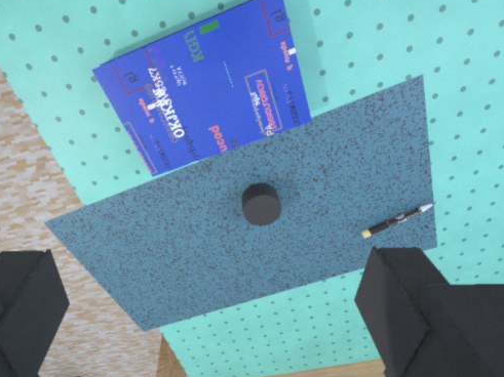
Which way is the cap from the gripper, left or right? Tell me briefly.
Looks like right.
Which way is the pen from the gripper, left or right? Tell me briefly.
Looks like right.
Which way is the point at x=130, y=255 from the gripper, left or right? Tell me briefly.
Looks like left.
